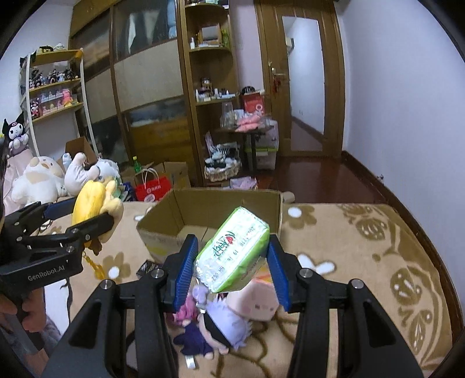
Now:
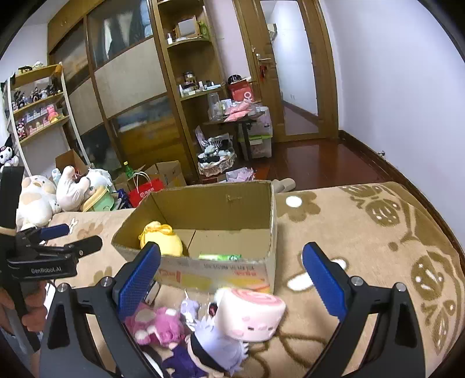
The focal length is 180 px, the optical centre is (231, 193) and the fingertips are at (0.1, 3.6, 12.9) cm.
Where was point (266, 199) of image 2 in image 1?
[276, 207]
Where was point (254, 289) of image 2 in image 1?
[259, 277]
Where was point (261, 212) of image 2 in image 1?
[270, 218]
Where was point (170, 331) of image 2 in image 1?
[185, 308]
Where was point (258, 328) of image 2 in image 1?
[263, 306]
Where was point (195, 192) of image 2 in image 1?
[214, 194]
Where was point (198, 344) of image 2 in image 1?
[210, 321]
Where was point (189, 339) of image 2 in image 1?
[202, 316]
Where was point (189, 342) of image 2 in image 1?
[202, 319]
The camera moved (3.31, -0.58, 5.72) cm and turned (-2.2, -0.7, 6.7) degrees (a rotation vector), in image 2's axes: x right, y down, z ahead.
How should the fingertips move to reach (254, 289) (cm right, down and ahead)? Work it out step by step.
Same point in image 1: (259, 277)
Lens distortion: too large to triangulate
Depth by eye ≈ 20.8 cm
Right of the camera ≈ 2.9 cm
Down from the camera ≈ 12.5 cm
Offset = (right, down, depth) - fingertips = (2.9, 12.5, 20.8) - (0.1, 3.6, 12.9) = (2.8, 8.9, 7.9) cm
Between the fingers? no
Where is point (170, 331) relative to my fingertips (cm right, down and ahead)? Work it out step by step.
Same point in image 1: (185, 308)
Lens distortion: too large to triangulate
Depth by eye ≈ 16.5 cm
Right of the camera ≈ -7.6 cm
Down from the camera ≈ 17.2 cm
Offset = (right, down, depth) - fingertips = (-7.6, 17.2, 16.5) - (0.1, 3.6, 12.9) = (-7.7, 13.6, 3.6) cm
Between the fingers? no
